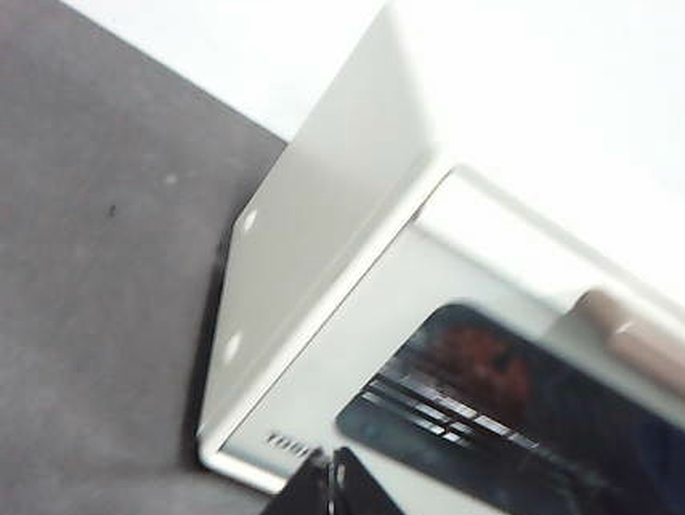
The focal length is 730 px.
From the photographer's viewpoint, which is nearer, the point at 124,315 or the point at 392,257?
the point at 392,257

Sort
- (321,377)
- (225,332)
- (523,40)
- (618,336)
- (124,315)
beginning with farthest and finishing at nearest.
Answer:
(523,40), (124,315), (225,332), (321,377), (618,336)

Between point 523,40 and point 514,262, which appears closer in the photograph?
point 514,262

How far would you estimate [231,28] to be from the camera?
27.95 inches

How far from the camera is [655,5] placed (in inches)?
26.93

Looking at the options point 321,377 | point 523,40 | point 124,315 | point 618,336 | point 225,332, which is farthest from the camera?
point 523,40

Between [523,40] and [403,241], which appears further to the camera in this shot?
[523,40]

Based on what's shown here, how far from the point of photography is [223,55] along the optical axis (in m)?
0.72

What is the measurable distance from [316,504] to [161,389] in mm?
306

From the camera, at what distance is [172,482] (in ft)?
1.13

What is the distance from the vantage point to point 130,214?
49.5cm

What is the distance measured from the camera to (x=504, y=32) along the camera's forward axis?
2.301 feet

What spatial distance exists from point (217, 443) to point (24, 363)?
10.2 cm

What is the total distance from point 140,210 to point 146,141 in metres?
0.10

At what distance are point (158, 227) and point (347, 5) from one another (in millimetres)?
315

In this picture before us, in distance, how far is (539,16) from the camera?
0.69m

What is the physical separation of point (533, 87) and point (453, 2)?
0.12 metres

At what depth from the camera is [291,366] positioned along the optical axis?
304 millimetres

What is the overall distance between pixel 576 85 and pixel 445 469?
496mm

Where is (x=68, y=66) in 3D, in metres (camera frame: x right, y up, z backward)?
(-0.224, 0.156, -0.605)

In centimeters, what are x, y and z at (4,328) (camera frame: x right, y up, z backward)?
(-16.5, -3.5, -35.3)

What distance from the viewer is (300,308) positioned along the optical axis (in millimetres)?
298

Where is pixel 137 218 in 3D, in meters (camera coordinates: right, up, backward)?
(-0.140, 0.026, -0.497)
